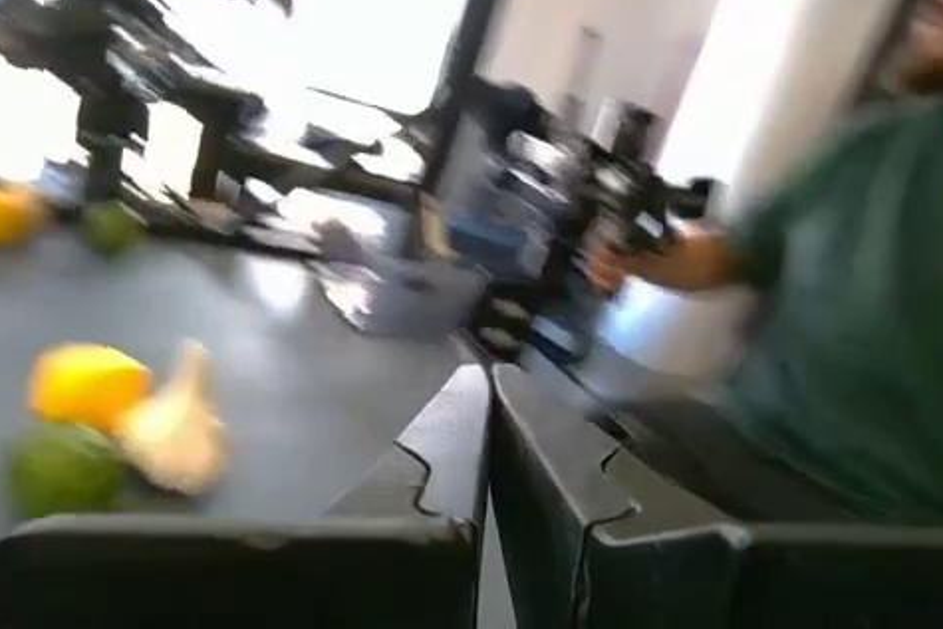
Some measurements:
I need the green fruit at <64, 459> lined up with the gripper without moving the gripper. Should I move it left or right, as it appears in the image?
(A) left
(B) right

(B) right

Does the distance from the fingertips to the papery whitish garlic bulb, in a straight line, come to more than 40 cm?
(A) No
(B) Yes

(A) No

